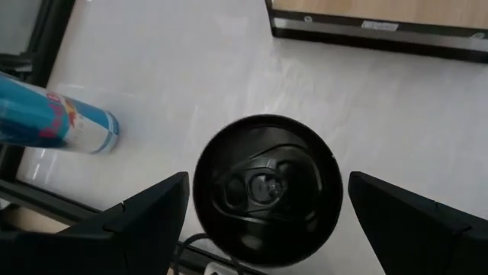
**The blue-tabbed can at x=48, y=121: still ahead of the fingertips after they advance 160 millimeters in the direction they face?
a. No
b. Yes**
a. No

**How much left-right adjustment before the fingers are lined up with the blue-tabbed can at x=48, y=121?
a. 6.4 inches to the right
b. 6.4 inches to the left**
b. 6.4 inches to the left

